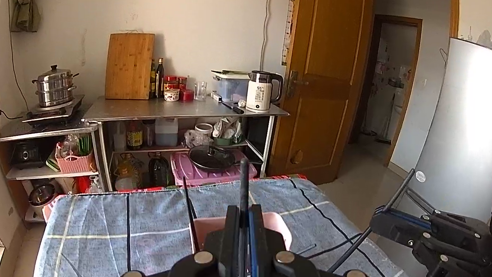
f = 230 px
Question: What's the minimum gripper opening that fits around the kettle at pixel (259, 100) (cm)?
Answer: around 21.3 centimetres

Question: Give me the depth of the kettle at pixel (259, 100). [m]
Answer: around 1.316 metres

